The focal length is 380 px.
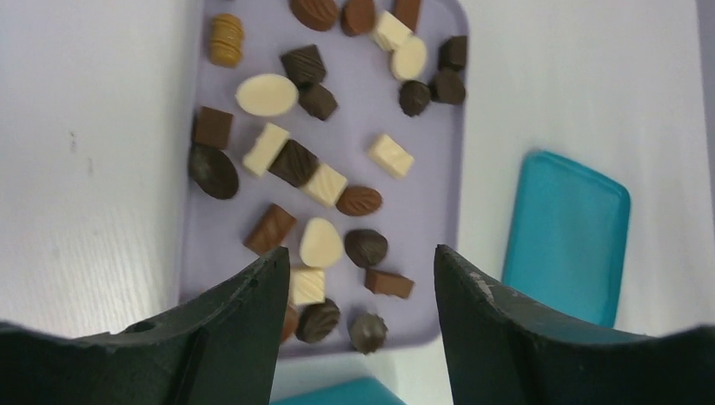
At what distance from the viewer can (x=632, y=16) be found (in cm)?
46.9

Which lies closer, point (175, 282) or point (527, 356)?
point (527, 356)

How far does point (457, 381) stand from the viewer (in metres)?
0.109

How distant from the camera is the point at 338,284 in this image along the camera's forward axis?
28.7 centimetres

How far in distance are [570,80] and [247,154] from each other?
369 mm

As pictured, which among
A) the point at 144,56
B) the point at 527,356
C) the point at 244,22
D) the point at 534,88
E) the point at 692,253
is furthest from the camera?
the point at 692,253

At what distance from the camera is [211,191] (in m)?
0.235

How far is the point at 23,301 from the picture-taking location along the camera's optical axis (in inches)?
8.22

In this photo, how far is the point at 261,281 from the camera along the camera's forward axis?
0.106 metres

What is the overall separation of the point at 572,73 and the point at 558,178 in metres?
0.123

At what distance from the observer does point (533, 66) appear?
0.386m

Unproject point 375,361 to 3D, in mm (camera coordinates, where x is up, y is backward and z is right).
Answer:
(-130, -306, 15)

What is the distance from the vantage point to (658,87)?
0.497 m

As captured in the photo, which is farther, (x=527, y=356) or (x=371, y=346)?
(x=371, y=346)

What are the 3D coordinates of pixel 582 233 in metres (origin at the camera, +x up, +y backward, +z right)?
(-0.035, -0.420, 0.257)

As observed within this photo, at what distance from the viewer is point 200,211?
24.6 centimetres

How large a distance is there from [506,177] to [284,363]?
0.265 m

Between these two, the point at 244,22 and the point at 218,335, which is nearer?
the point at 218,335

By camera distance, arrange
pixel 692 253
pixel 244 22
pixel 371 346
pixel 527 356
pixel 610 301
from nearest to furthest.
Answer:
pixel 527 356, pixel 244 22, pixel 371 346, pixel 610 301, pixel 692 253

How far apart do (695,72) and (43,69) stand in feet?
2.505

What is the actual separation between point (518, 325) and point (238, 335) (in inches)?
2.38

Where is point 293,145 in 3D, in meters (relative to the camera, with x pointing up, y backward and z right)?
(0.039, -0.257, -0.044)

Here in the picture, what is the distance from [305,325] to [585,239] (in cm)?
34.1
